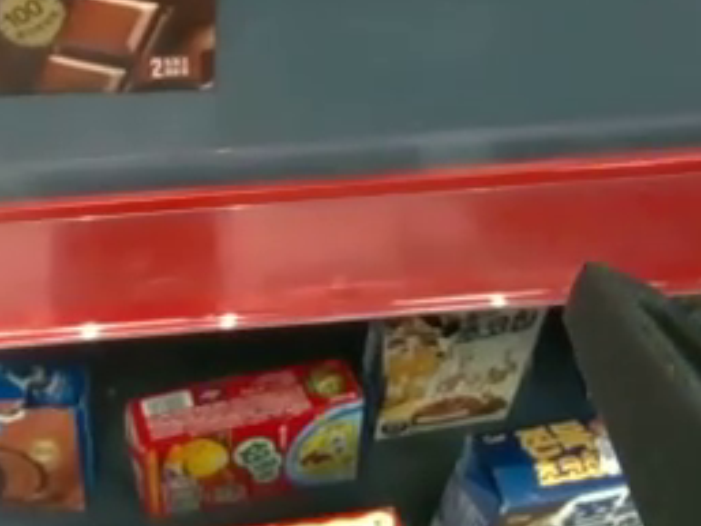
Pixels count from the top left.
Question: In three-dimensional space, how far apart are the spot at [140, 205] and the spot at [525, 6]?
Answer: 14.5 cm

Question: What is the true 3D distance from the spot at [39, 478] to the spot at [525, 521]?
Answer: 29.1 cm

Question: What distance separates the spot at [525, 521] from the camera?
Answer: 47.0 cm

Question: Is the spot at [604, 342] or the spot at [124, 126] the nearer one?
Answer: the spot at [604, 342]

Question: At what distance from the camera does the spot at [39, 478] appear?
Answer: 53.8 cm

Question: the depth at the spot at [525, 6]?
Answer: 30.4 cm

